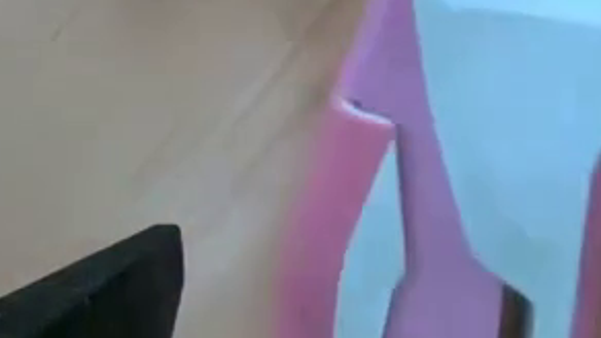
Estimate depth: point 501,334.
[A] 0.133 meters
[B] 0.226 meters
A

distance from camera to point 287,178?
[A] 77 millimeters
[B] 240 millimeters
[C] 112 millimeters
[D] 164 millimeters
D

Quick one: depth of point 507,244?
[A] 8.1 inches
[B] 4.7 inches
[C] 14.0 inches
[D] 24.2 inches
B

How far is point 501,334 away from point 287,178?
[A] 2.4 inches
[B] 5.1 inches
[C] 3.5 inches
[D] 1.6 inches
A

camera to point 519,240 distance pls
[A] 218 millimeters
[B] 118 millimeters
B

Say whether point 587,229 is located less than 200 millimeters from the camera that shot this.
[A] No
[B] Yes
B

